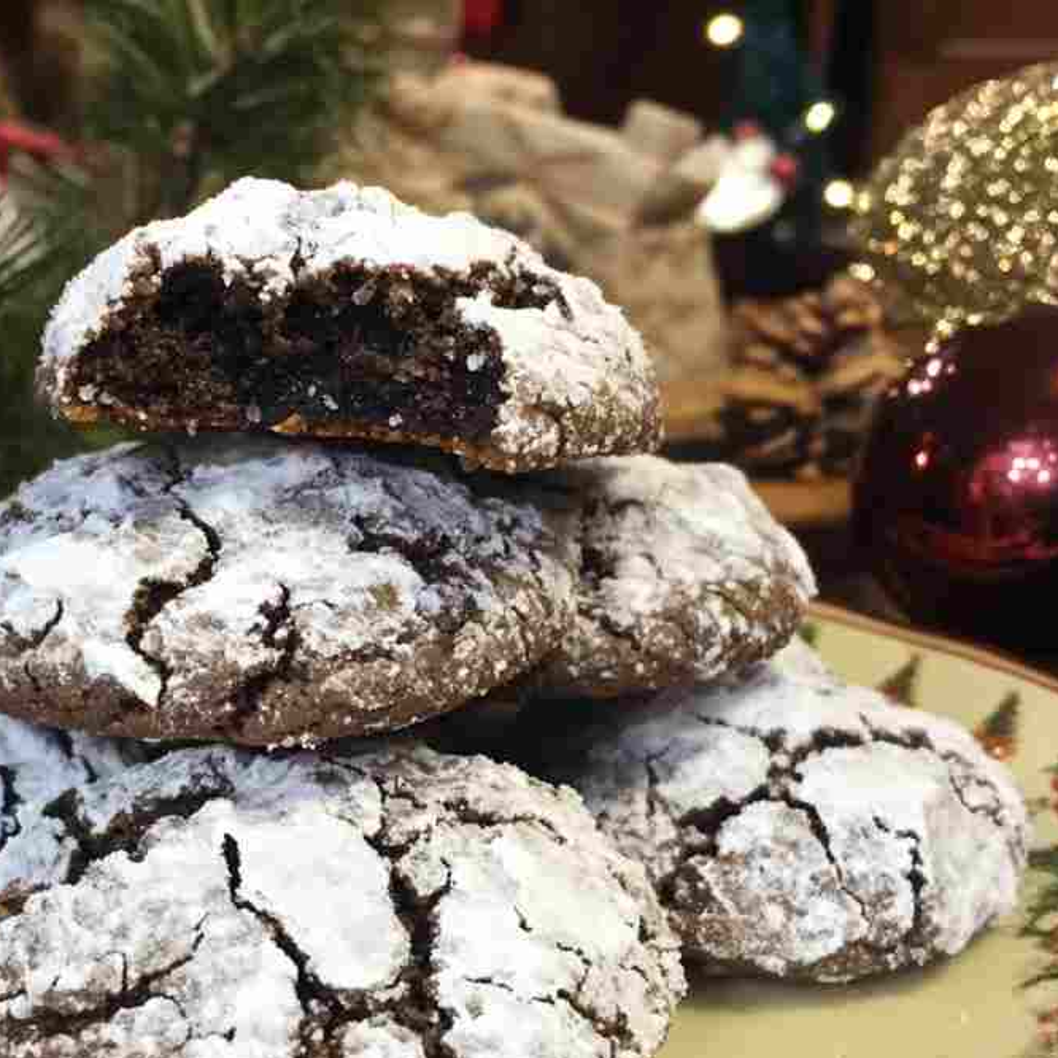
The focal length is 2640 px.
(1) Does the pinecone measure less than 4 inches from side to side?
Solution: yes
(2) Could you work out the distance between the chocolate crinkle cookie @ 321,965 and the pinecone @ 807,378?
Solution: 11.1 inches or so.
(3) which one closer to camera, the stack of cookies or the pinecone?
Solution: The stack of cookies is in front.
